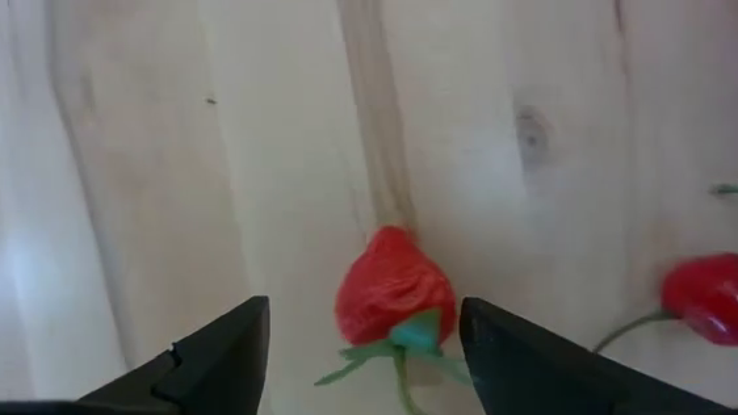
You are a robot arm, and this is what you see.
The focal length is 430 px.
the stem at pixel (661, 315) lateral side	Right.
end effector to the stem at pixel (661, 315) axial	0.7 centimetres.
